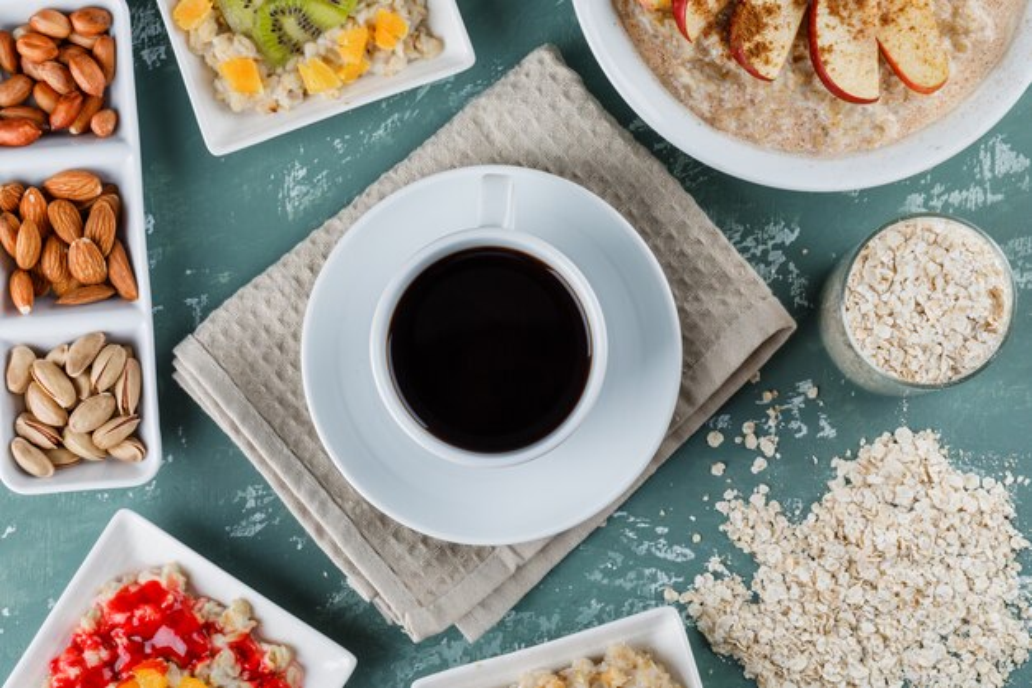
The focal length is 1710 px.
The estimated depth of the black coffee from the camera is twenty-five inches.
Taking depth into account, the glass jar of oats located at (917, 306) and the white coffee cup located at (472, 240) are eight inches apart.
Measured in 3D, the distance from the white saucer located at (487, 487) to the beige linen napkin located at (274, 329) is five inches.
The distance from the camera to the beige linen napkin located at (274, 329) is twenty-eight inches.
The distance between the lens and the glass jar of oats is twenty-seven inches.
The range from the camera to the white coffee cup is twenty-four inches.
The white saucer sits twenty-six inches from the camera.
